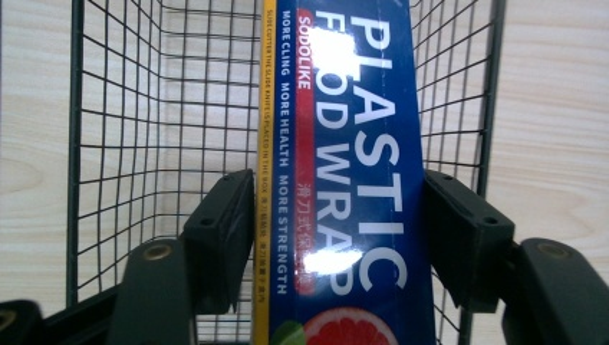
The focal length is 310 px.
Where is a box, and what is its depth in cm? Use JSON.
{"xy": [343, 275], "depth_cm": 7.8}
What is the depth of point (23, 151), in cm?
17.3
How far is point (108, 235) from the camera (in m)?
0.180
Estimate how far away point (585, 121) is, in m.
0.206
